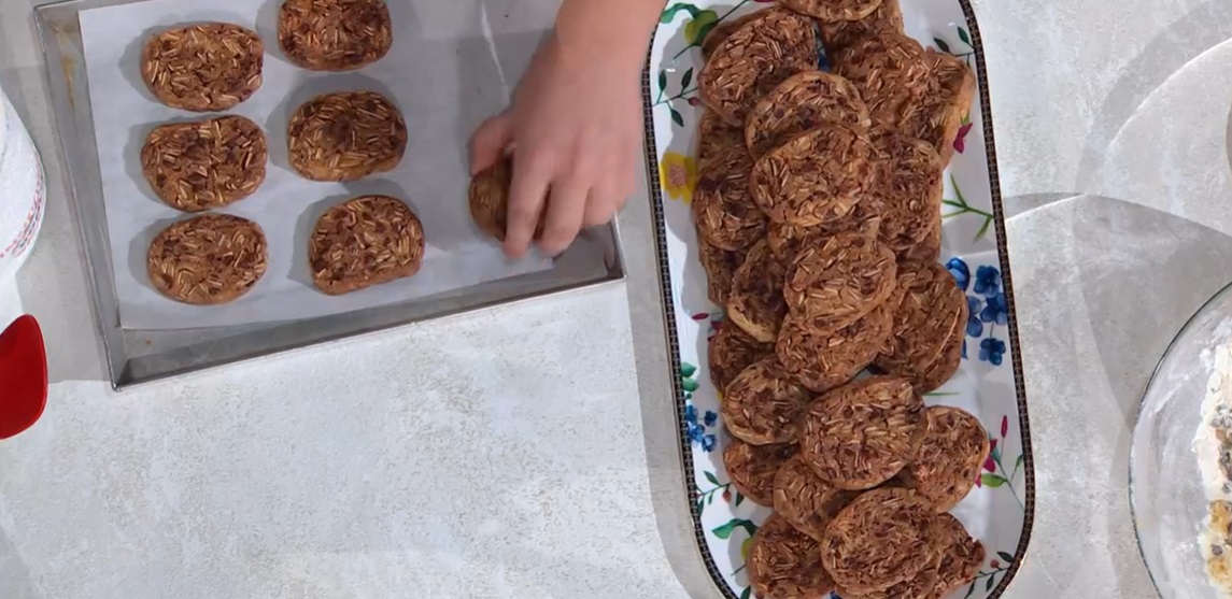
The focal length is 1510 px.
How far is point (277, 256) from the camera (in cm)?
98.7
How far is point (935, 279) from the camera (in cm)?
100.5
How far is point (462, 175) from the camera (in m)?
1.006
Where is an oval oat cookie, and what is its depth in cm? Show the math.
Pixel: (204, 161)
Opposite edges: (142, 171), (268, 153)
Size in the image = √((268 - 142)² + (171 - 153)²) = 127 px
Actual size ≈ 8.2 cm
Distance = focal length × actual size / size in the image = 1510 × 8.2 / 127 = 97.5 cm
